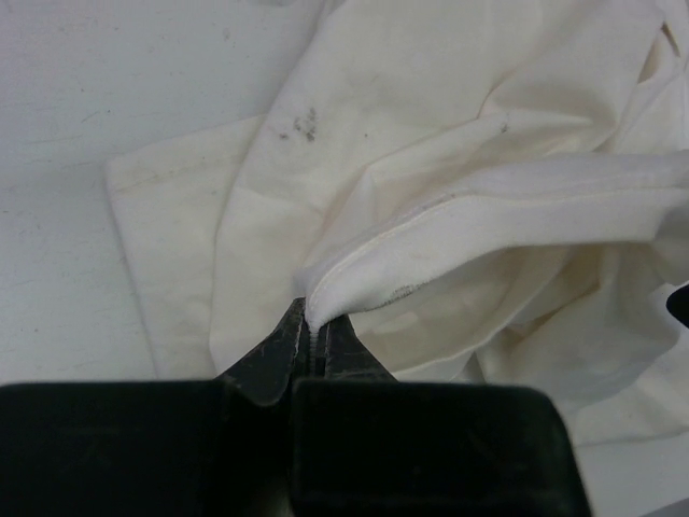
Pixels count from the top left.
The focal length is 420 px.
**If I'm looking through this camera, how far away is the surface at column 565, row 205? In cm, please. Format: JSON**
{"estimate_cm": 14.9}

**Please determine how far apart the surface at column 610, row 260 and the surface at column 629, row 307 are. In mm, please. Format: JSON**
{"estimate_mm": 25}

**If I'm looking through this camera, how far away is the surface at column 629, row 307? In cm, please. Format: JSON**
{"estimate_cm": 19.0}

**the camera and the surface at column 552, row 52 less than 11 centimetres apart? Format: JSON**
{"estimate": false}

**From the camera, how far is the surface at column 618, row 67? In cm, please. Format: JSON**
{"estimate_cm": 21.4}

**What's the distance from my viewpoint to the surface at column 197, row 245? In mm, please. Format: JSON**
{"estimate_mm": 238}

